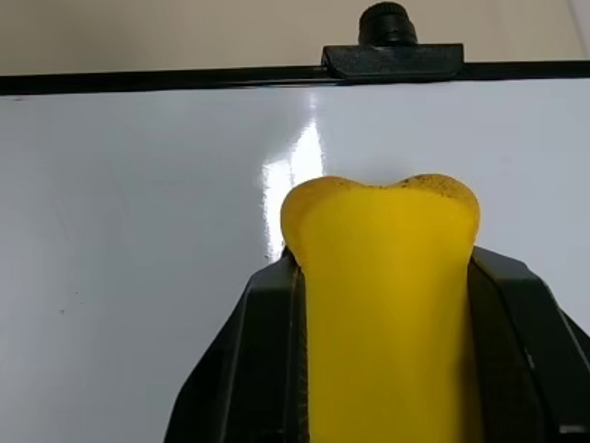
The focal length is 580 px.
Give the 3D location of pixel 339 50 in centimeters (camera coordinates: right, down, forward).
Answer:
(1.0, -3.8, 12.8)

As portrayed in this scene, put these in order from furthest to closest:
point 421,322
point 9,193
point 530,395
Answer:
1. point 9,193
2. point 421,322
3. point 530,395

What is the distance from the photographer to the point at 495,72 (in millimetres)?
132

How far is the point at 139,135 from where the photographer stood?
0.118 m

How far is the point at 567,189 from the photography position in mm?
122

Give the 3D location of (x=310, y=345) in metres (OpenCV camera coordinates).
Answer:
(0.002, 0.018, 0.084)

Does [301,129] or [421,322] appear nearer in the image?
[421,322]

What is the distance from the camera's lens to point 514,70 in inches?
5.23

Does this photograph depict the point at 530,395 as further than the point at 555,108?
No

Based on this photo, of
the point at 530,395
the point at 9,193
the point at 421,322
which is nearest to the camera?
the point at 530,395

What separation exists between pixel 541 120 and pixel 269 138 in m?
0.062

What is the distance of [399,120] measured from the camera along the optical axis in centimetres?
12.5

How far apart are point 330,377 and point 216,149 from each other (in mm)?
57

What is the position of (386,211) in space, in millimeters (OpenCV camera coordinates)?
(15, -2, 93)

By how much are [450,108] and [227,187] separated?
0.174 ft

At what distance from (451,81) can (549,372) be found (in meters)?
0.082

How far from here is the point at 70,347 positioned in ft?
0.337

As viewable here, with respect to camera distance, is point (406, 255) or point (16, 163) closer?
point (406, 255)

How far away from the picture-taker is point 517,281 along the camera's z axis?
81mm

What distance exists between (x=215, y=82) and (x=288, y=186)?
1.12 inches

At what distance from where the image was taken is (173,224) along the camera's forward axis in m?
0.113

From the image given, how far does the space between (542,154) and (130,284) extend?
0.298ft

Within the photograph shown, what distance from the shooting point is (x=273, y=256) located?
0.112m
